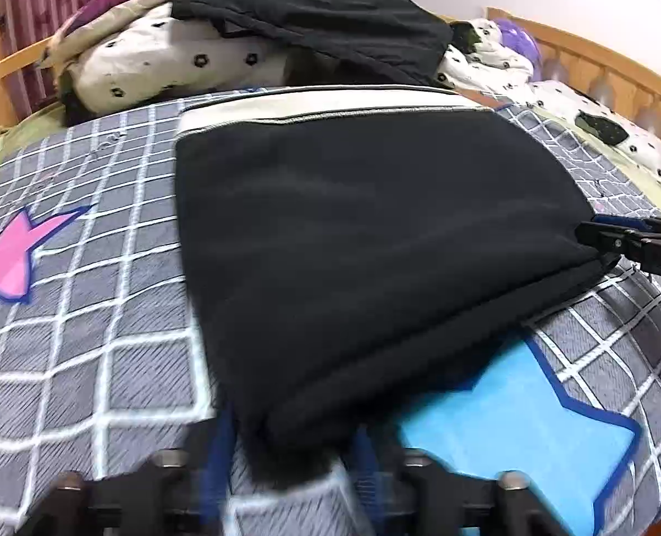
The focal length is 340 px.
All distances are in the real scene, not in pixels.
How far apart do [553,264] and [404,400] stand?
102 millimetres

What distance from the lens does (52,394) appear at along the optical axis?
105 millimetres

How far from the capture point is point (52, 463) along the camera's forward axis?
0.263 feet

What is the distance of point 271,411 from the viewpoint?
0.089 meters

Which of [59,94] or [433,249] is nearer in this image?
[433,249]

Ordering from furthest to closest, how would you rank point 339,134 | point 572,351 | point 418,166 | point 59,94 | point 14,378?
point 59,94 → point 339,134 → point 418,166 → point 572,351 → point 14,378

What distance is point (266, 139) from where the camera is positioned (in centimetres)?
23.2

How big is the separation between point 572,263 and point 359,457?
0.503 feet

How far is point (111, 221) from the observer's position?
0.704 feet

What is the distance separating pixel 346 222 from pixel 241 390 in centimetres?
9.4

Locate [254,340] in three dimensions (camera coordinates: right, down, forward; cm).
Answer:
(-2.4, 2.3, 10.4)

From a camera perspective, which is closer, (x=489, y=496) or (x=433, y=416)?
(x=489, y=496)

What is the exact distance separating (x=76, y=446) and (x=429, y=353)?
0.445ft

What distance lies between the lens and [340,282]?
121 millimetres

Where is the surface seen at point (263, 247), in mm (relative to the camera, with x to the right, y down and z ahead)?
(-28, -9, 142)

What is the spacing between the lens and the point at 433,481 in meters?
0.067

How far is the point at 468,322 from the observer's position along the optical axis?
115mm
